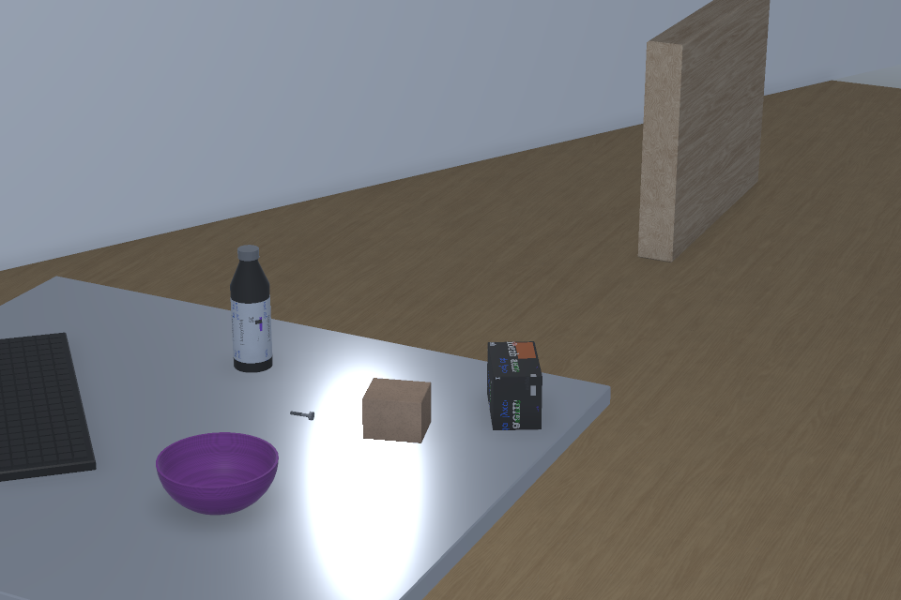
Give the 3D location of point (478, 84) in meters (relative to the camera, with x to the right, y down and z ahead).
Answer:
(0.085, -0.663, 5.692)

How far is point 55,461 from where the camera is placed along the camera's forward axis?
7.698 ft

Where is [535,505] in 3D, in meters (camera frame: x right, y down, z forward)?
(0.170, 0.413, 3.706)

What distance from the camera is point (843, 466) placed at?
386.5 centimetres

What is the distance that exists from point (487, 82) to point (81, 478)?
3542mm

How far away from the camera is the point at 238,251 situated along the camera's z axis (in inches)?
101.80

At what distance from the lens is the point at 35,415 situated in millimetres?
2472

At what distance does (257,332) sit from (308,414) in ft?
0.613

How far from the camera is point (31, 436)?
2408mm

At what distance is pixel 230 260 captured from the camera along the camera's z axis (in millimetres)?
4983

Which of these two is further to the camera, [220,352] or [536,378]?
[220,352]

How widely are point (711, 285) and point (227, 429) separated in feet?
8.374

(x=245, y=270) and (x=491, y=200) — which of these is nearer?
(x=245, y=270)

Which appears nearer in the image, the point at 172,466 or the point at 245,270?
the point at 172,466

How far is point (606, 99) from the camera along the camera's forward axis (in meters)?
6.035

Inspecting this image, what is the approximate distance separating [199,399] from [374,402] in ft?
0.926

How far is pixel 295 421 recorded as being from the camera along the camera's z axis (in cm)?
248.8

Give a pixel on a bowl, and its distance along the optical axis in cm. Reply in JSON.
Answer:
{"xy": [218, 470], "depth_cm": 232.0}
